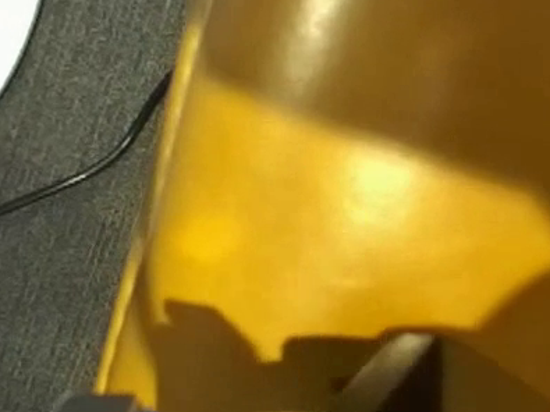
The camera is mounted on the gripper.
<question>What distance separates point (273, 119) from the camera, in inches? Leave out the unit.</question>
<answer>6.5</answer>
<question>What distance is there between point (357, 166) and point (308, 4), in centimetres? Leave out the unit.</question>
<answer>2.6</answer>
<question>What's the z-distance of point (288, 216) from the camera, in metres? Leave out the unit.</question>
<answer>0.166</answer>
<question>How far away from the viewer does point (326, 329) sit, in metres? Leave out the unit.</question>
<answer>0.166</answer>
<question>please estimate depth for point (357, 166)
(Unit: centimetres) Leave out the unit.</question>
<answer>16.2</answer>
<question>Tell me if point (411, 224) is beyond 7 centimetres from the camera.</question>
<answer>Yes.</answer>
